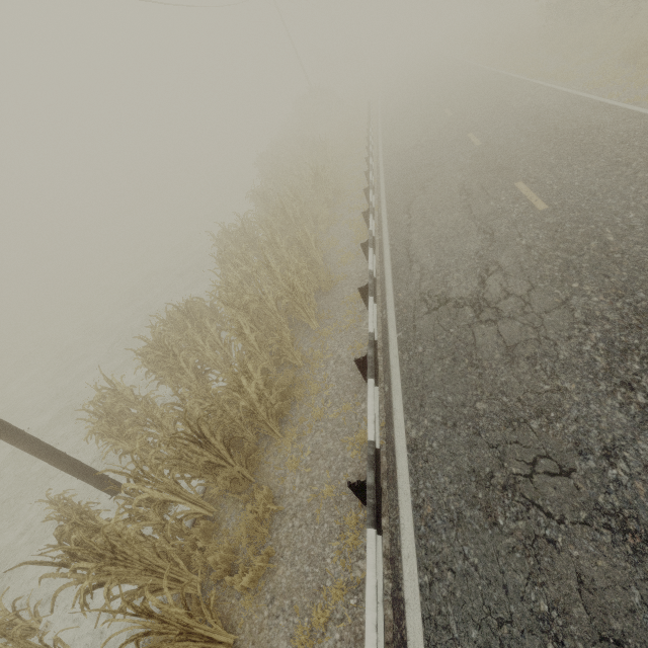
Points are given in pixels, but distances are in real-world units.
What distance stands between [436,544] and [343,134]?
26.2 metres

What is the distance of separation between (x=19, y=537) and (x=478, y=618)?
10.2 meters

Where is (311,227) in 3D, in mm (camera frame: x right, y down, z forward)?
(-505, -3861, 12938)

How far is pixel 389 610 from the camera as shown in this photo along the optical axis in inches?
140

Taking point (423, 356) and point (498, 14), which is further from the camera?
point (498, 14)

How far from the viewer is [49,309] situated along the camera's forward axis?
28.6 metres

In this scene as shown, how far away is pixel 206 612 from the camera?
380 centimetres

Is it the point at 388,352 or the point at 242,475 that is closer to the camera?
the point at 242,475

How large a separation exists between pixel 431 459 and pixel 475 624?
5.46 feet

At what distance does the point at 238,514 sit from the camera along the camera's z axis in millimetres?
5242

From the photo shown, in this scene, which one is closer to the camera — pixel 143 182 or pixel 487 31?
pixel 487 31

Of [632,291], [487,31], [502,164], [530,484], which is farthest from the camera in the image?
[487,31]

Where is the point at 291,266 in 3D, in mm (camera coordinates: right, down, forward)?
(-858, -1491, 8445)

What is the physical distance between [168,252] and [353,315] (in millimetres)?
20518

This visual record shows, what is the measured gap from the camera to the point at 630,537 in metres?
3.03

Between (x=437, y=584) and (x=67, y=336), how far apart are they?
22560 mm

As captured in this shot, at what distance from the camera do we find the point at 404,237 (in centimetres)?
917

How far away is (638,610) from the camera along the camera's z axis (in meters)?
2.71

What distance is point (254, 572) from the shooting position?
4.33 metres

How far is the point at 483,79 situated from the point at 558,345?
68.9 ft

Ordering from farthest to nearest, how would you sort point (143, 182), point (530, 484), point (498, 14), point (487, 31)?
point (143, 182)
point (498, 14)
point (487, 31)
point (530, 484)

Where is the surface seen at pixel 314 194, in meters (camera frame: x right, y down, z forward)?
(-0.43, -5.79, 14.54)
